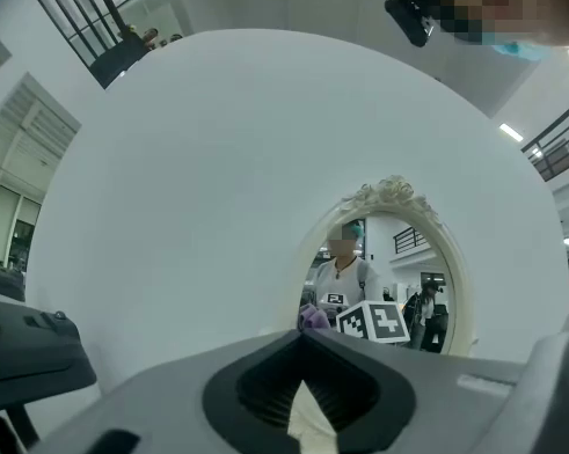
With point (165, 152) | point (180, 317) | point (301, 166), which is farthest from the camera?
point (165, 152)

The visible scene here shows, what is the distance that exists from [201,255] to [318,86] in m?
0.781

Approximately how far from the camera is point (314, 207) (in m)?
0.433

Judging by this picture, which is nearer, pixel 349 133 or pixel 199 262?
pixel 199 262

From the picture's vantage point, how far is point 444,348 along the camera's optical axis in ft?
1.035

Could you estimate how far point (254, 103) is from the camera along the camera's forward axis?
605 millimetres

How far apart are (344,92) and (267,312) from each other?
33.30 inches

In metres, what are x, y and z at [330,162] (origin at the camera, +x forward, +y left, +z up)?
(0.479, -0.129, 0.185)

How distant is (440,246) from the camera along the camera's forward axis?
1.283ft

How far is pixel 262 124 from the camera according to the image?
553 mm

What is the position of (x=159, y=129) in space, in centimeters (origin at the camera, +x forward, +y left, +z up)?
(61.9, 52.8, 42.4)

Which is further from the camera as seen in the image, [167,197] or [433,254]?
[167,197]

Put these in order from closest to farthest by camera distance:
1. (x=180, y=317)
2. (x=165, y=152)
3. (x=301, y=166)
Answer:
(x=180, y=317)
(x=301, y=166)
(x=165, y=152)

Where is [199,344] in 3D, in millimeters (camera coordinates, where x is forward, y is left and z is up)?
(346, 209, -279)

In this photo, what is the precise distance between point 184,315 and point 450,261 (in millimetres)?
730

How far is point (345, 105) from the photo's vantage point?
1.896ft

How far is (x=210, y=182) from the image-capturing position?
486 mm

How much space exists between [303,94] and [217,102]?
345 mm

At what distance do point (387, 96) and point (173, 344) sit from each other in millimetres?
1170

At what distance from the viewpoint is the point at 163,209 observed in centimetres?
47.3

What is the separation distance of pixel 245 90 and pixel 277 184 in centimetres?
52.5

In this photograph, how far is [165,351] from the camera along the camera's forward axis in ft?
1.117

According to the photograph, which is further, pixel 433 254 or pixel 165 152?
pixel 165 152
